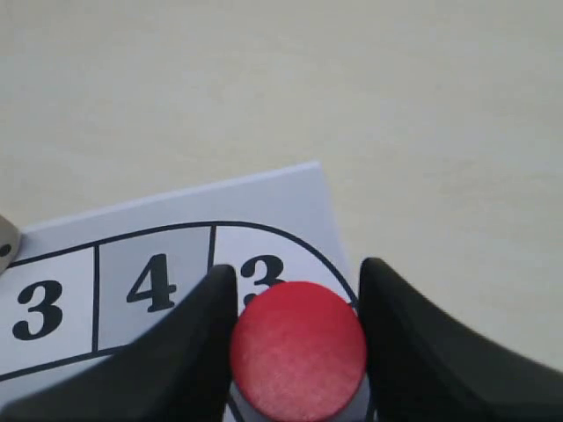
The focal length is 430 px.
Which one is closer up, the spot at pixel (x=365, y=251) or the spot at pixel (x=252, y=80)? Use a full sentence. Weighing the spot at pixel (x=365, y=251) against the spot at pixel (x=252, y=80) for camera distance, the nearer is the spot at pixel (x=365, y=251).
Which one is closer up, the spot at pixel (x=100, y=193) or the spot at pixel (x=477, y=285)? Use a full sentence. Weighing the spot at pixel (x=100, y=193) against the spot at pixel (x=477, y=285) for camera distance, the nearer is the spot at pixel (x=477, y=285).
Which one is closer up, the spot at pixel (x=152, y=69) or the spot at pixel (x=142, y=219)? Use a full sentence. Weighing the spot at pixel (x=152, y=69) against the spot at pixel (x=142, y=219) for camera distance, the nearer is the spot at pixel (x=142, y=219).
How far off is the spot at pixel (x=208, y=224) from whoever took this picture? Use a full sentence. In this image, the depth of the spot at pixel (x=208, y=224) is roughly 0.187 m.
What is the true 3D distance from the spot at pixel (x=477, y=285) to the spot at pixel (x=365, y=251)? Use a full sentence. The distance separating the spot at pixel (x=477, y=285) and the spot at pixel (x=365, y=251) is roughly 0.043 m.
